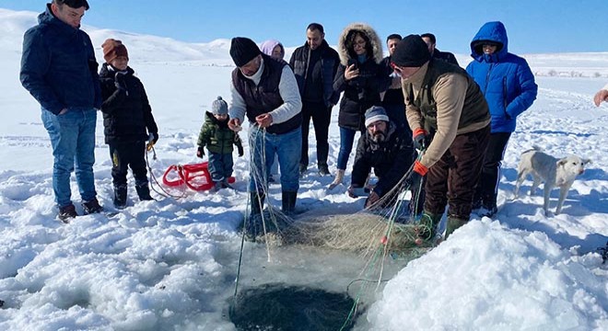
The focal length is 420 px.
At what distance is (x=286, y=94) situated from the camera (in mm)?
3881

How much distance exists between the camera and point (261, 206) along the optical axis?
407 centimetres

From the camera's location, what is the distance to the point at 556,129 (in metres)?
10.8

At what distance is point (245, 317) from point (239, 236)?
1.30 metres

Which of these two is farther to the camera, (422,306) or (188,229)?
(188,229)

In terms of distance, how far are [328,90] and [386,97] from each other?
78cm

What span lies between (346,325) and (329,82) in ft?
11.5

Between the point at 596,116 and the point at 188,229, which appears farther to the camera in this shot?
the point at 596,116

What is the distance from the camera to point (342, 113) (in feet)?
17.4

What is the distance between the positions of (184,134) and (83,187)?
15.6ft

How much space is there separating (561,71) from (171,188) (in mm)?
55829

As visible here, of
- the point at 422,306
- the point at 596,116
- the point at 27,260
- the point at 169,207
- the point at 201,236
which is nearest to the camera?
the point at 422,306

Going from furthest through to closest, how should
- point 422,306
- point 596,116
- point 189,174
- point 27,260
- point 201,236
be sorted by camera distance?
point 596,116, point 189,174, point 201,236, point 27,260, point 422,306

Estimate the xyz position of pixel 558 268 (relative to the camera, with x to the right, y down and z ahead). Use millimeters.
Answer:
(1441, 581, 2381)

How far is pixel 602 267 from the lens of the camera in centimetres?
333

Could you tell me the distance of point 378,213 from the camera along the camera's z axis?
13.8 ft

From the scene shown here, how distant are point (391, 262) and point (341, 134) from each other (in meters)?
2.32

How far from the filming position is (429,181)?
11.9ft

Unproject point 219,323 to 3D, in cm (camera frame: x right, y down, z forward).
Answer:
(-53, 100, 267)

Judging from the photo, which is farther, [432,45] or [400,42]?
[432,45]

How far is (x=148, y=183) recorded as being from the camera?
509cm

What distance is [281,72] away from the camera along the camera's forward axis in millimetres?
3852

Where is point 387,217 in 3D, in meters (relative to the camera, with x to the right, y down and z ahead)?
(0.82, 0.51, 4.15)
